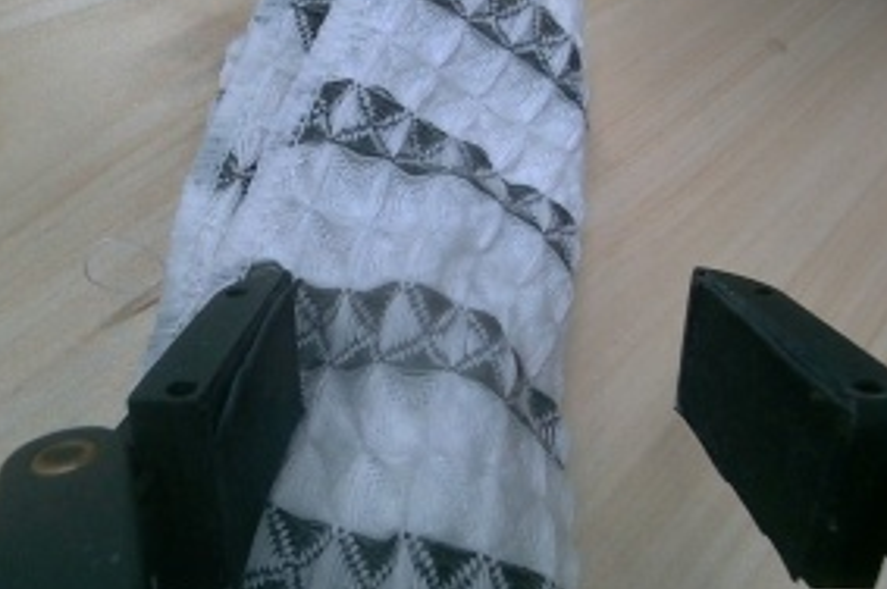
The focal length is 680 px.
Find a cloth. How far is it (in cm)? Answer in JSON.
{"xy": [405, 308], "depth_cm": 10.5}
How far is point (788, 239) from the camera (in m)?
0.166
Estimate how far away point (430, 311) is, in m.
0.106
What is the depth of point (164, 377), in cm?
6.8
